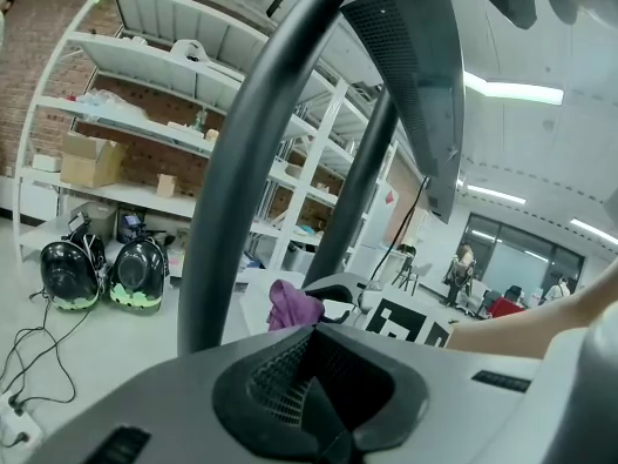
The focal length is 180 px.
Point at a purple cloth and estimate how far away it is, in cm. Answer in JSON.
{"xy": [296, 308], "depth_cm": 21.9}
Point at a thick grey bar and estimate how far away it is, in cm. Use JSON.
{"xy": [368, 161], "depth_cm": 26.9}
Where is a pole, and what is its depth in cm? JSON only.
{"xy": [256, 122], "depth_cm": 11.3}
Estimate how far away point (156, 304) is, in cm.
77.1
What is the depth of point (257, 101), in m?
0.11
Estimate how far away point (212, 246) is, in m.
0.12
